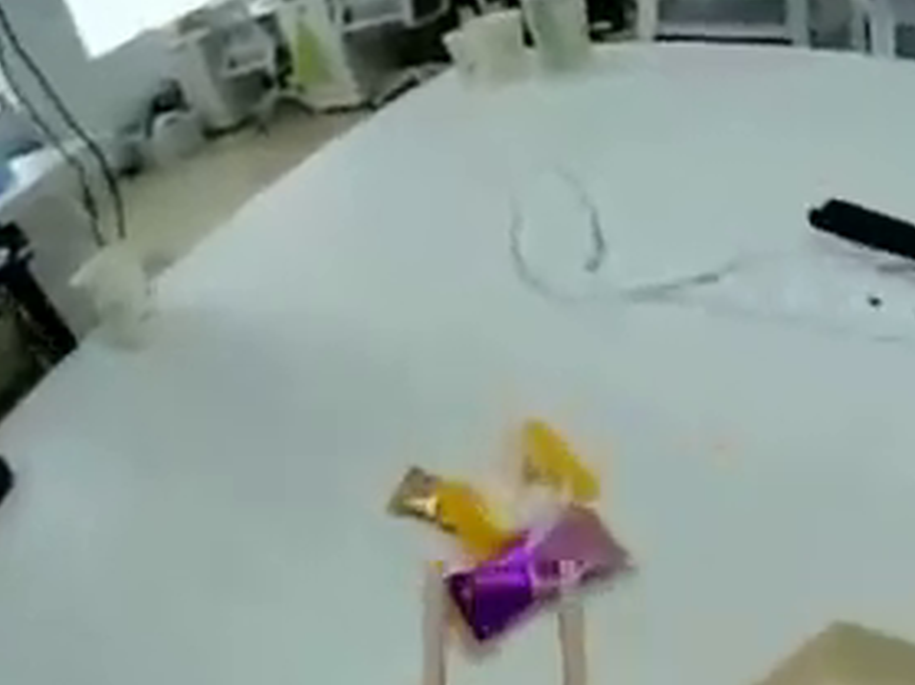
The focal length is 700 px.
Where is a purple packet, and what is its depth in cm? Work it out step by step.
Position in the image: (500, 591)
Opposite edges: (461, 612), (607, 531)
Size in pixels = √((607 − 461)² + (612 − 531)²) = 167 px
Physical size ≈ 7.4 cm
Depth = focal length × physical size / size in pixels = 700 × 7.4 / 167 = 31.0 cm
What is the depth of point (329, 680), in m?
0.299
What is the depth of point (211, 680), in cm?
31.1
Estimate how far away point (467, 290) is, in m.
0.502
